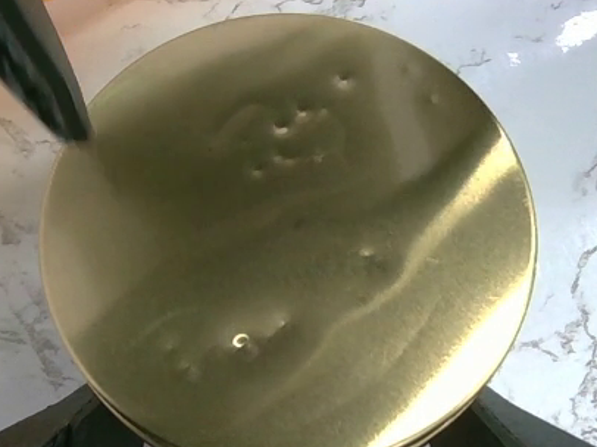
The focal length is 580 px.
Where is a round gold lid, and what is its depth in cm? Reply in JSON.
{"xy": [290, 235], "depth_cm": 9.2}
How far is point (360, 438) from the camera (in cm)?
8.4
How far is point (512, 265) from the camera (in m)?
0.09
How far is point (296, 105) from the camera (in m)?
0.10
